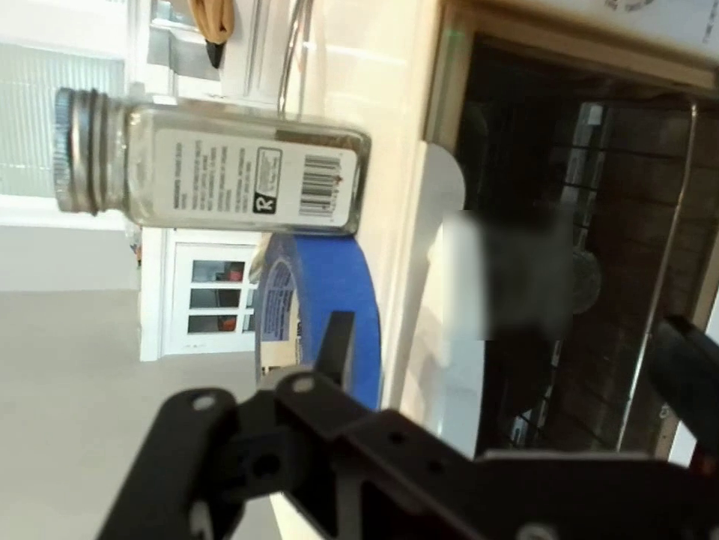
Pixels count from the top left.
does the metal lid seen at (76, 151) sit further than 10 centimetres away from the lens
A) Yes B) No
A)

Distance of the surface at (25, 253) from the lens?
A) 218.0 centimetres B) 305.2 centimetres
A)

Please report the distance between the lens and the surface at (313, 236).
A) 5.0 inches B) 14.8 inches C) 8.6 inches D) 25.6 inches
C)

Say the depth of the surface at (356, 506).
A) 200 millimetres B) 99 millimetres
B)

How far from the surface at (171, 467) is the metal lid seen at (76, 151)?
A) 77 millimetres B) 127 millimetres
B)

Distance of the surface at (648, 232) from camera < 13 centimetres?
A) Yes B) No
B)

